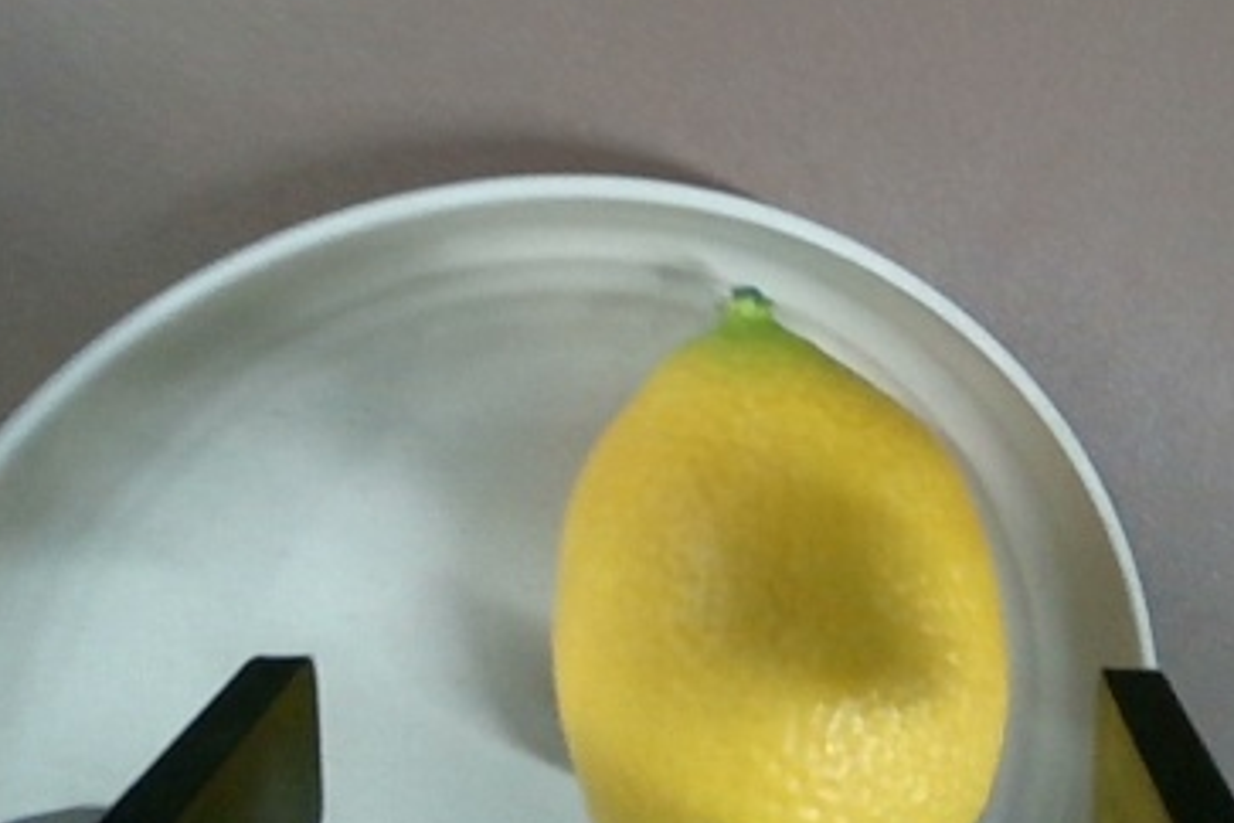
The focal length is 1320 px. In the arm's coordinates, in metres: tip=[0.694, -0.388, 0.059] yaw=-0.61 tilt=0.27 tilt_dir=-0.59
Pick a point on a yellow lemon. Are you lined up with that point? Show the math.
Yellow lemon: at (783, 644)
Spot straight below the gripper: (709, 730)
Gap right in the image ≈ 0.009 m
Gap up in the image ≈ 0.012 m
Image right, in the arm's axes = (cos(yaw), sin(yaw)) = (cos(-0.61), sin(-0.61)) = (0.820, -0.573)
Image up, in the arm's axes = (-sin(yaw), cos(yaw)) = (0.573, 0.820)
Move = gap right × image right + gap up × image up = 0.009 × (0.820, -0.573) + 0.012 × (0.573, 0.820) = (0.014, 0.005) m
New position = tip + move = (0.694, -0.388) + (0.014, 0.005) = (0.708, -0.383) m
Distance to move = √(0.014² + 0.005²) = 0.015 m
Lined up (within 0.02 m)? 0.015 < 0.02, so yes
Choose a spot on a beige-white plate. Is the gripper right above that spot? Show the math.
Beige-white plate: at (209, 426)
Spot straight below the gripper: (709, 730)
Gap right in the image ≈ -0.064 m
Gap up in the image ≈ 0.032 m
Image right, in the arm's axes = (cos(yaw), sin(yaw)) = (cos(-0.61), sin(-0.61)) = (0.820, -0.573)
Image up, in the arm's axes = (-sin(yaw), cos(yaw)) = (0.573, 0.820)
Move = gap right × image right + gap up × image up = -0.064 × (0.820, -0.573) + 0.032 × (0.573, 0.820) = (-0.034, 0.063) m
New position = tip + move = (0.694, -0.388) + (-0.034, 0.063) = (0.660, -0.325) m
Distance to move = √((-0.034)² + 0.063²) = 0.072 m
Lined up (within 0.02 m)? 0.072 ≥ 0.02, so no
